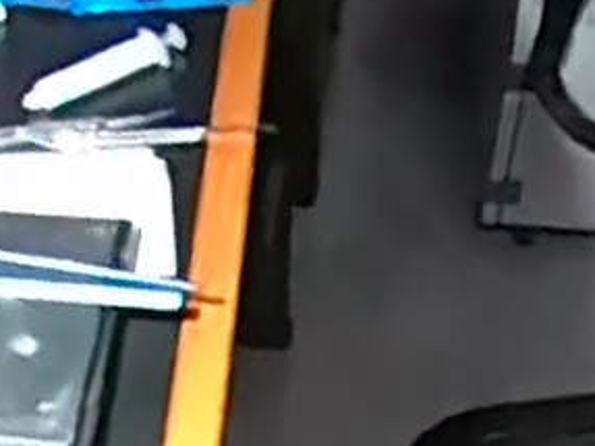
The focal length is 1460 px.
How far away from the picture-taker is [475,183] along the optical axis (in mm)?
1768

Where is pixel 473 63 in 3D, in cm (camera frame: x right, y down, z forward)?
(19.0, -17.3, 161.7)

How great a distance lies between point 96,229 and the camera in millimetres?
742

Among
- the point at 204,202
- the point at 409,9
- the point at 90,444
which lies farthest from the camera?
the point at 409,9

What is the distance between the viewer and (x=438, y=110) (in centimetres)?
168.0

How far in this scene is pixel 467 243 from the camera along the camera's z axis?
6.013 feet

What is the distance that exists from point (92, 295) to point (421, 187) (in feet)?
3.539

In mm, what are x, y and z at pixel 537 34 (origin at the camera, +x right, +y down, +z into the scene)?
(251, -198, 1577)

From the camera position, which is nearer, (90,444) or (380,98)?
(90,444)

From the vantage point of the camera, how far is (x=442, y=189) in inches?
69.93

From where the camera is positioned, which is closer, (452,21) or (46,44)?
(46,44)

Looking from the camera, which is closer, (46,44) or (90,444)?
(90,444)

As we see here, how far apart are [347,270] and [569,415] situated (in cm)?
74.1

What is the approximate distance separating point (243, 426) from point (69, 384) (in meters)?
1.296

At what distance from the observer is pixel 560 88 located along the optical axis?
5.399 ft

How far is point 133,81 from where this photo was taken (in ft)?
2.828

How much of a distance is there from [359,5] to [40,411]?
0.950 metres

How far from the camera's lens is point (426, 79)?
5.390 feet

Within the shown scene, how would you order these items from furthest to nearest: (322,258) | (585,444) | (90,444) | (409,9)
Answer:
(322,258), (409,9), (585,444), (90,444)

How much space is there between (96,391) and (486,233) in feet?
3.861

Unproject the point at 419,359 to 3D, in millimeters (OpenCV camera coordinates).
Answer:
(160, 181, 1948)

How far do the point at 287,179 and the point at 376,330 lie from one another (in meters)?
0.718

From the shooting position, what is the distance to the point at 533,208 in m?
1.785
